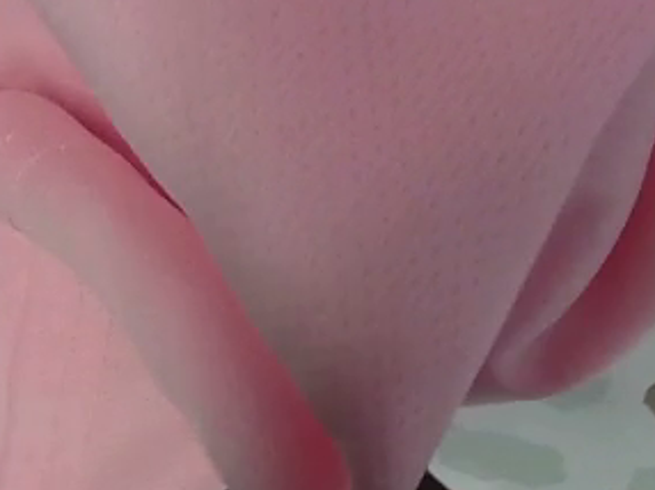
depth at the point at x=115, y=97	8.3 cm.
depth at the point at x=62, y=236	11.9 cm.
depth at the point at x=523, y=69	8.0 cm.
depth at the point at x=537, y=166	8.1 cm.
